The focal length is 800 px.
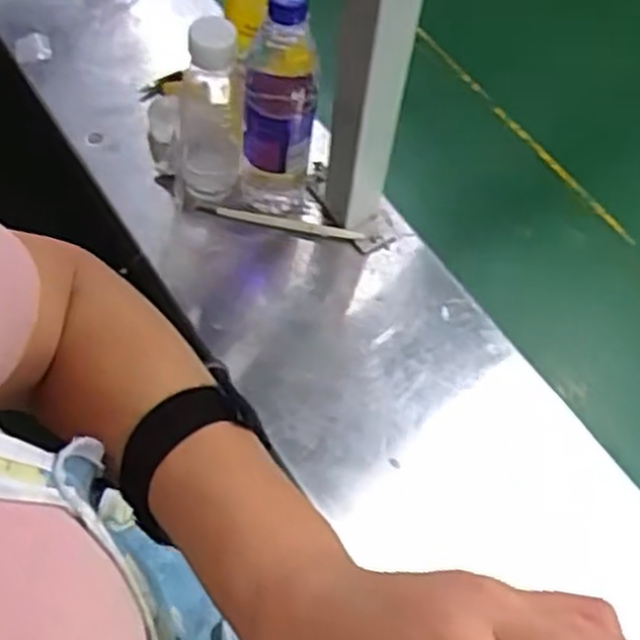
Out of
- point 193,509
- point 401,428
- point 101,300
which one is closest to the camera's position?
point 193,509

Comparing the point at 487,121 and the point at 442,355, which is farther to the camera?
the point at 487,121

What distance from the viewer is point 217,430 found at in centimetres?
32.3

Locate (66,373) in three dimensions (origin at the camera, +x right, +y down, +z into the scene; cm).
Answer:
(-10.4, 2.2, 32.8)

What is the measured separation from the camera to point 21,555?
0.23 metres

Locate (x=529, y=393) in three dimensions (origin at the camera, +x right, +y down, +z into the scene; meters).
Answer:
(0.181, 0.063, 0.692)

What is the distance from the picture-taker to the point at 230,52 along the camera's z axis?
24.36 inches

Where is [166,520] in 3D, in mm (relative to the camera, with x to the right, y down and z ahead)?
(-60, 78, 313)

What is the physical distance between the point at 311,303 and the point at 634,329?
0.33m

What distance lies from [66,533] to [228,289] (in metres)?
0.49

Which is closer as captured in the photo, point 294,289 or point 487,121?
point 294,289

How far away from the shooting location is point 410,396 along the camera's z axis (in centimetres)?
68.4

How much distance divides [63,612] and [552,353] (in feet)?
2.16

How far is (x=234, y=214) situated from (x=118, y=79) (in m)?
0.21

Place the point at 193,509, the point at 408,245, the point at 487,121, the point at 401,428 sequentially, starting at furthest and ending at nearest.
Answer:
the point at 487,121 > the point at 408,245 > the point at 401,428 > the point at 193,509

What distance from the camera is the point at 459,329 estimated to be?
2.344 feet

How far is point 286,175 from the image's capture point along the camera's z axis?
71.9 cm

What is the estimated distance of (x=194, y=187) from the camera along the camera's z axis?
74.7 cm

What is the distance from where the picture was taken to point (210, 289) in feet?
2.38

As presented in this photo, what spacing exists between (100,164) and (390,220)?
28.7 cm

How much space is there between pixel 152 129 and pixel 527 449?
1.529ft

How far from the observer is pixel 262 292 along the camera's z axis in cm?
72.7

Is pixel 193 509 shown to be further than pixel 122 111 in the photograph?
No
